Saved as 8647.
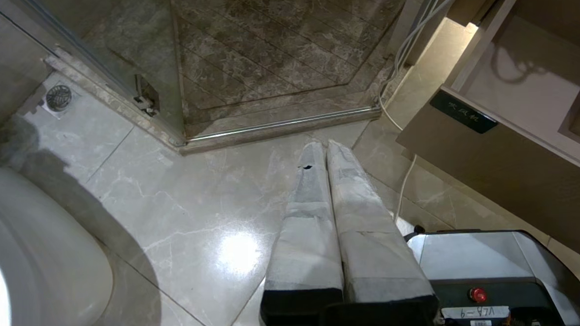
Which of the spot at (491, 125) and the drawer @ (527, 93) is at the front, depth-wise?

The spot at (491, 125)

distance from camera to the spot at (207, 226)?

89.8 centimetres

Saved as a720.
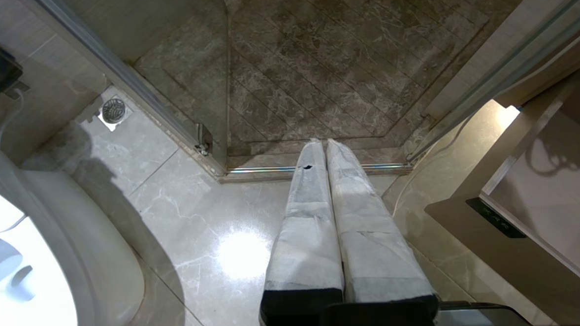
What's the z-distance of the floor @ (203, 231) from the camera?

98.8 centimetres

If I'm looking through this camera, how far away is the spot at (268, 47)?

113.5 centimetres

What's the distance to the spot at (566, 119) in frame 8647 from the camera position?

66.5 centimetres

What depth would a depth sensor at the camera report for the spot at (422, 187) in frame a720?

99.6 centimetres

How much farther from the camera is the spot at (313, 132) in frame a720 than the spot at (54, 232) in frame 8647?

25.5 centimetres

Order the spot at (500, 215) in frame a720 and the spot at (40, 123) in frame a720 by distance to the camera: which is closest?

The spot at (500, 215) in frame a720

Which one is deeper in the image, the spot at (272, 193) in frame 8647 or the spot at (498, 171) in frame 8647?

The spot at (272, 193) in frame 8647

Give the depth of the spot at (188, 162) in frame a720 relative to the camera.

105.1 centimetres

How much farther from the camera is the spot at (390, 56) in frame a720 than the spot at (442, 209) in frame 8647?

22.0 centimetres

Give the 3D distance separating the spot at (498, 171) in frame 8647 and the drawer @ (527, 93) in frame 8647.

23.8 centimetres

